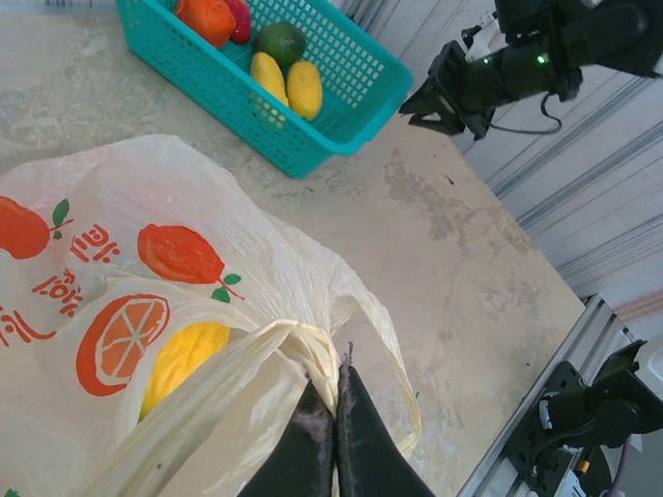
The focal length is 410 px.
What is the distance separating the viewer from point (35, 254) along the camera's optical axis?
25.0 centimetres

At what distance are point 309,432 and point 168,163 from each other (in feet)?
0.922

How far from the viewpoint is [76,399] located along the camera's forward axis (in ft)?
0.683

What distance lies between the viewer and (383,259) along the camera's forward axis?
0.524m

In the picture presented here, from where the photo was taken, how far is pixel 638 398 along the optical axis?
1.306ft

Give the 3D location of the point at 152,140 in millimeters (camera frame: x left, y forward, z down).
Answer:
(135, 311, -82)

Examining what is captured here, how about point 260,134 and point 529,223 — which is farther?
point 529,223

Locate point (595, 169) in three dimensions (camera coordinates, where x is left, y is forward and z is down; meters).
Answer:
(-0.441, 0.658, -0.126)

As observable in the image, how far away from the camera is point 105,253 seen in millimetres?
257

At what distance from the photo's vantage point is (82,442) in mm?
199

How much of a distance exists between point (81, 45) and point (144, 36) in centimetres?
9.1

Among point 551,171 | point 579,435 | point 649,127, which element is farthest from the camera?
point 551,171

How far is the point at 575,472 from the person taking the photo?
489 millimetres

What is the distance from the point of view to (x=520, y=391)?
0.517m

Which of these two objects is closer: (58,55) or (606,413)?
(606,413)

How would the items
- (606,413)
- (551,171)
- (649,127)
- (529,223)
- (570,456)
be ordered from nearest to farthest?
(606,413) → (570,456) → (649,127) → (551,171) → (529,223)

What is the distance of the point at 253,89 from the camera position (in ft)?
1.355

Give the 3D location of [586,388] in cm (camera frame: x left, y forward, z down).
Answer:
(-29.7, 45.7, 16.4)

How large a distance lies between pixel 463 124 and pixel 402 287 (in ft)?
0.689

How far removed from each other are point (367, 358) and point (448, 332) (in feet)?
0.432

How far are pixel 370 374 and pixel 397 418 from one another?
0.172 feet

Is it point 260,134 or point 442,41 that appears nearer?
point 260,134

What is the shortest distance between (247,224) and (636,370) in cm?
41.4
